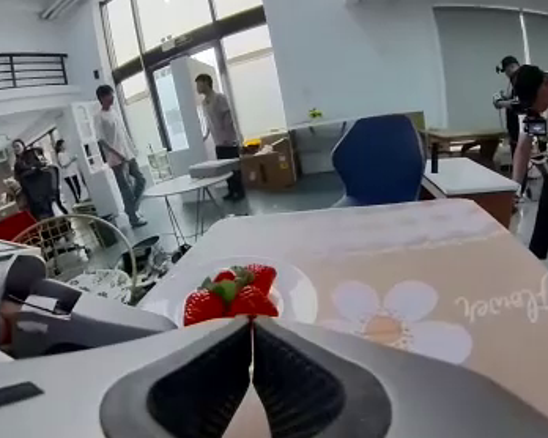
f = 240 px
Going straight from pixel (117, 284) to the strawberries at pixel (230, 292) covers 0.72 m.
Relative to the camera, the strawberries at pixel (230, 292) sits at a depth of 0.17 m.
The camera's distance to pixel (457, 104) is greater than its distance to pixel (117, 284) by 2.13 m.
